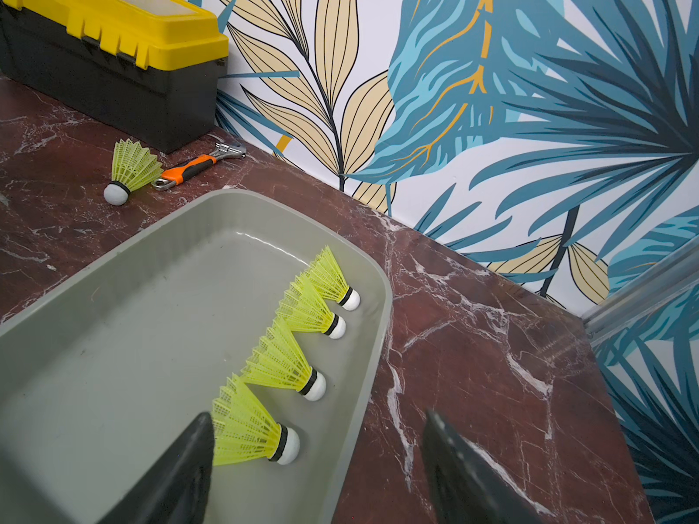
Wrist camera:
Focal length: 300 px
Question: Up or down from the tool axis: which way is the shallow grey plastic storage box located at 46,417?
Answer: Move down.

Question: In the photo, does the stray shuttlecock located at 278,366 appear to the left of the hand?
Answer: Yep

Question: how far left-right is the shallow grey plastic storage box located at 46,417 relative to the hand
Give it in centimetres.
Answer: Estimate: 21.3 centimeters to the left.

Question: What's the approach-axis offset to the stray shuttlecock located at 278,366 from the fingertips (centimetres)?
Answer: About 13.5 centimeters, forward only.

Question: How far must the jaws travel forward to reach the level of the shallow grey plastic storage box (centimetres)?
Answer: 9.0 centimeters along the approach axis.

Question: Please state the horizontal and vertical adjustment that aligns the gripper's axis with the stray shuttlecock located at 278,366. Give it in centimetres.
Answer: Go 3.6 centimeters to the left and 11.3 centimeters down.

